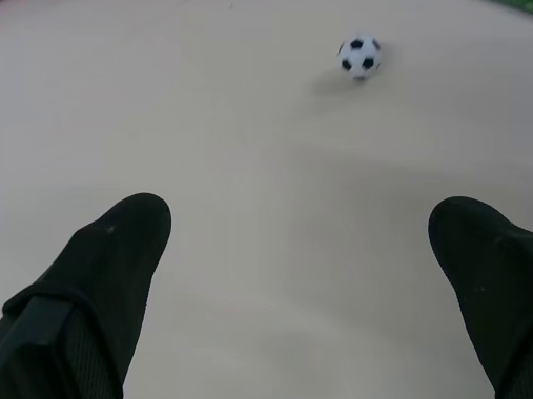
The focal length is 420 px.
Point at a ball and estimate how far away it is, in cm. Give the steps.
Pixel: (361, 57)
Opposite edges: (341, 66), (380, 46)
Size in the image = √((380 − 341)² + (66 − 46)²) = 44 px
True size ≈ 2.5 cm
Distance = focal length × true size / size in the image = 420 × 2.5 / 44 = 23.9 cm
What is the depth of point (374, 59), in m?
0.232
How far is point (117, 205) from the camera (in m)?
0.093
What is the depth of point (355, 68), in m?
0.232
